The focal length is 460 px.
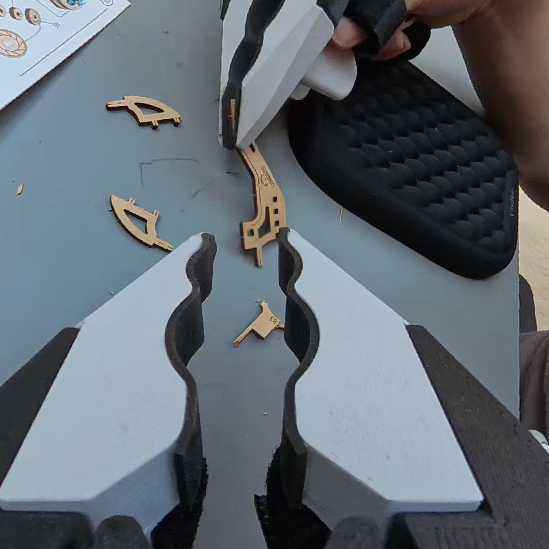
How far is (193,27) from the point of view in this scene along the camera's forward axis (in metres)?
0.26

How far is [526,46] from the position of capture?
32.5 centimetres

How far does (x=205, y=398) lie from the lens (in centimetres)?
19.9

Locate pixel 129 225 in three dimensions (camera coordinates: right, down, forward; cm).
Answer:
(-6.5, -2.2, 20.2)

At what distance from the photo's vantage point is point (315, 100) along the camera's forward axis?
0.866 feet

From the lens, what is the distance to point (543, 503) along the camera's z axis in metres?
0.07

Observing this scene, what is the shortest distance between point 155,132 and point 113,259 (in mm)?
71

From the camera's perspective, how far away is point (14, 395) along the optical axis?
78 millimetres

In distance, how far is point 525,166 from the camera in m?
0.40

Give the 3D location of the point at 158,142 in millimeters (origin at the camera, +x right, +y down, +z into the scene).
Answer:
(-58, -65, 225)

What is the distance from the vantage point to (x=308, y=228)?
0.26 metres

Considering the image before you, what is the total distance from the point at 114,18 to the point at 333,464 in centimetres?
24.4

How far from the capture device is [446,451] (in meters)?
0.07

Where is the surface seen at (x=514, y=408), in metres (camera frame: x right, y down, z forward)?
(0.148, 0.084, 0.298)
